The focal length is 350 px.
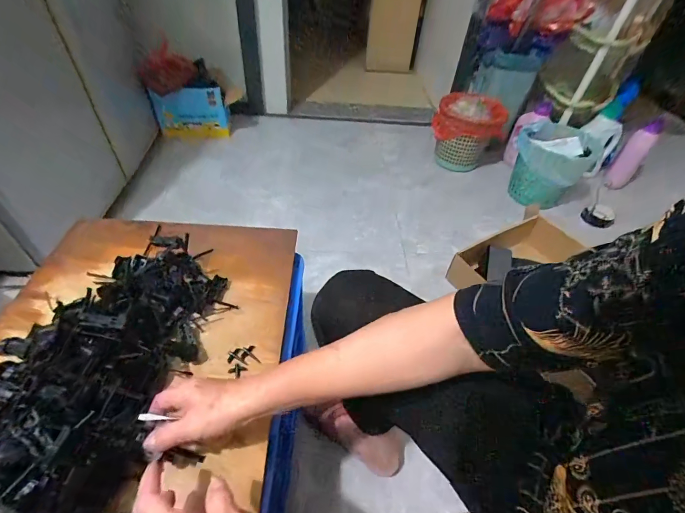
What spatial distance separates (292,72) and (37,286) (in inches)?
41.31

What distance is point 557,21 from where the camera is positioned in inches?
43.98

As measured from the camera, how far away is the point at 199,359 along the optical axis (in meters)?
0.470

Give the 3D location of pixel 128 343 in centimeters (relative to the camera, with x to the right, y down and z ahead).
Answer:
(-26.5, 10.7, 43.2)

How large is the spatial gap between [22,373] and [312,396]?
28.4 centimetres

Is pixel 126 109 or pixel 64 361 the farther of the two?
pixel 126 109

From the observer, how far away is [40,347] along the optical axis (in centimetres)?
35.8

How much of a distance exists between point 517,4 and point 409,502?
4.228 feet

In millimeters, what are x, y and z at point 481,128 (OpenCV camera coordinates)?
(527, -486, 1322)

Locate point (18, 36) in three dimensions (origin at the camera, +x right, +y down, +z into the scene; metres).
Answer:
(-0.755, -0.513, 0.814)

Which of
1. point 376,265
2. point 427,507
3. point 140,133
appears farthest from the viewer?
point 140,133

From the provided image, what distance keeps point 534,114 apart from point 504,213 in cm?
39.9

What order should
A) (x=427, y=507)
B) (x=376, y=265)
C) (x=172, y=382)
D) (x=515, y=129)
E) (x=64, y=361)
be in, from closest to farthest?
(x=64, y=361), (x=172, y=382), (x=427, y=507), (x=376, y=265), (x=515, y=129)

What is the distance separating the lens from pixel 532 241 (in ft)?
2.493

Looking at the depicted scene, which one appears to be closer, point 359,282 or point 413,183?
point 359,282

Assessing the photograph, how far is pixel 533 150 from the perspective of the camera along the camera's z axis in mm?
1043

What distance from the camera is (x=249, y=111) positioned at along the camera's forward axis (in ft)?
5.666

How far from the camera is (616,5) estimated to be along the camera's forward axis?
1148 millimetres

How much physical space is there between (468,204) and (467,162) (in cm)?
17.9

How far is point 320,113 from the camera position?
1.556 metres

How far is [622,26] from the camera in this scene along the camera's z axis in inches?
40.19

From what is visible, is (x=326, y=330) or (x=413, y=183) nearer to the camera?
(x=326, y=330)

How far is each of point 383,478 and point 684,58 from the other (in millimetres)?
1645
